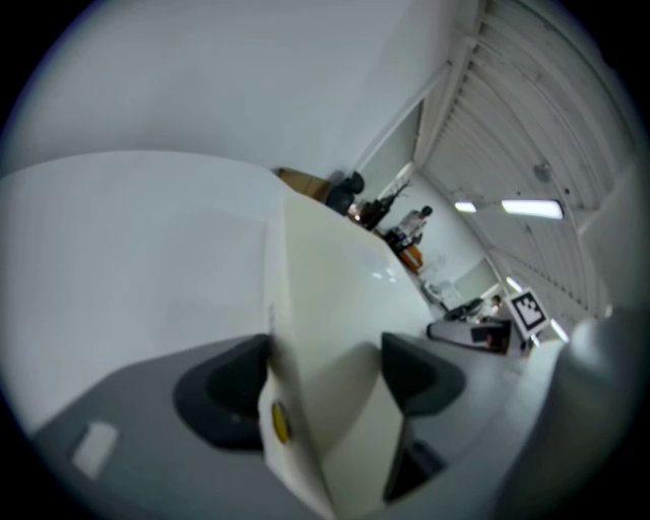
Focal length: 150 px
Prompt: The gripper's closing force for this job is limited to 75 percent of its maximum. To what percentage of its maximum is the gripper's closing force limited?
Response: 75 percent

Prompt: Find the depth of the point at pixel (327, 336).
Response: Approximately 8 cm

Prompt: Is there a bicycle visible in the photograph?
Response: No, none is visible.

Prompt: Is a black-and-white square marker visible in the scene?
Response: Yes, a black-and-white square marker is visible on the right side.

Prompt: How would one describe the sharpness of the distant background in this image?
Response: Soft and somewhat blurry

